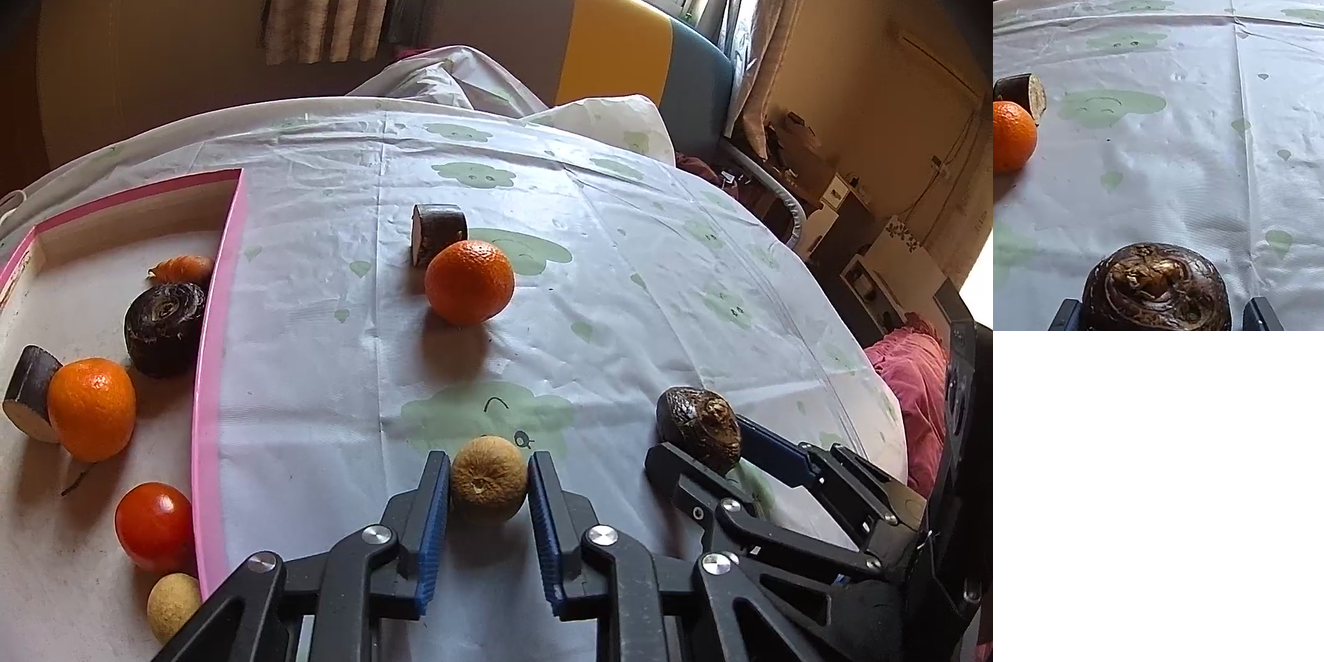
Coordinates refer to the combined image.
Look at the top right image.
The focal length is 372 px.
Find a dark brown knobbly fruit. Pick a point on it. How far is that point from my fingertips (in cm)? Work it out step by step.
Where the fingertips would meet: pixel (1166, 312), depth ≈ 12.9 cm
Dark brown knobbly fruit: pixel (1158, 308), depth ≈ 10.2 cm
Ahead = object depth - fingertip depth = 10.2 - 12.9 = -2.7 cm
Right of the fingertips ≈ -0.3 cm
Down from the fingertips ≈ -0.9 cm
Straight-line distance = √(ahead² + right² + down²) = √((-2.7)² + (-0.3)² + (-0.9)²) = 2.9 cm
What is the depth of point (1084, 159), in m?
0.188
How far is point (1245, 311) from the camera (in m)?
0.116
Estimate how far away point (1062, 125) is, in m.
0.213
